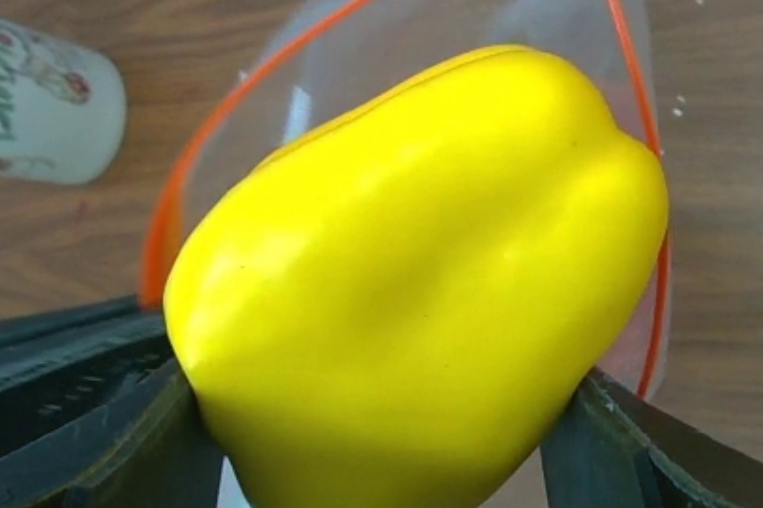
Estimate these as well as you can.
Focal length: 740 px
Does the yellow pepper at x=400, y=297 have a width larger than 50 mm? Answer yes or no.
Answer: yes
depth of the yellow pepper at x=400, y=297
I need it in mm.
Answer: approx. 111 mm
